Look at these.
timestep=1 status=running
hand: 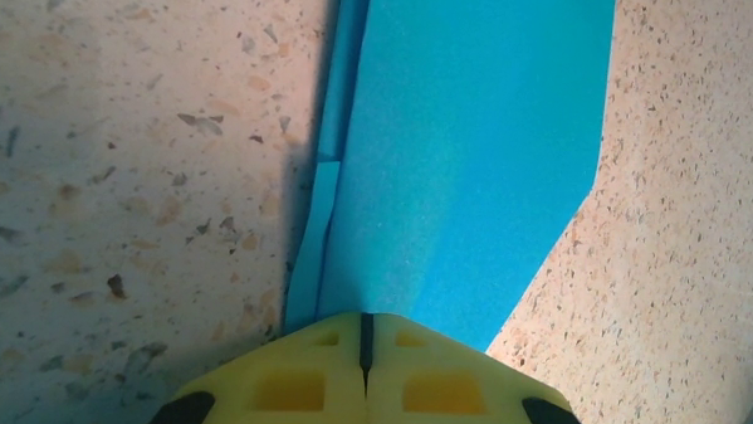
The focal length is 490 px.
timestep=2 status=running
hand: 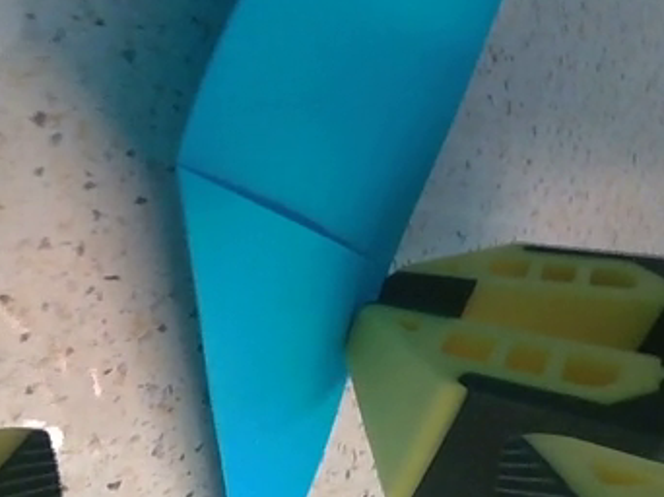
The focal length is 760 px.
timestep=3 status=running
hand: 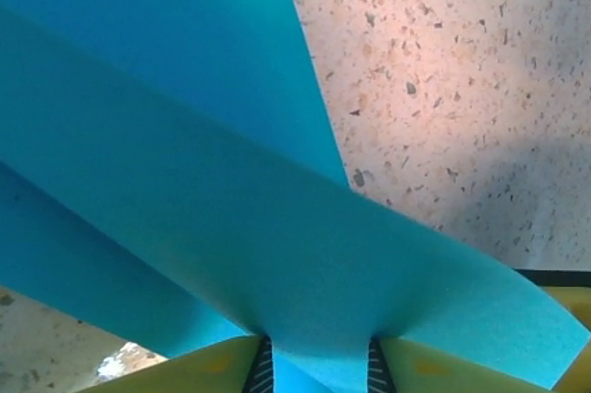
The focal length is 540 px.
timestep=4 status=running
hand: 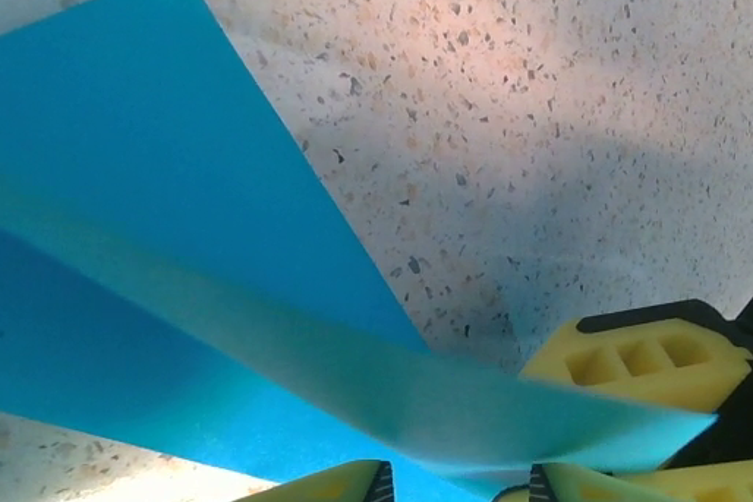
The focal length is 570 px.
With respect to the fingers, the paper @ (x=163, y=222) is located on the left.
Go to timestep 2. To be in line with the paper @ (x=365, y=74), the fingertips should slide 0.017 m to the right.
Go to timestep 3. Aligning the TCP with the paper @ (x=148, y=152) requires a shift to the left.
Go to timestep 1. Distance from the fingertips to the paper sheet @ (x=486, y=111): 0.055 m.
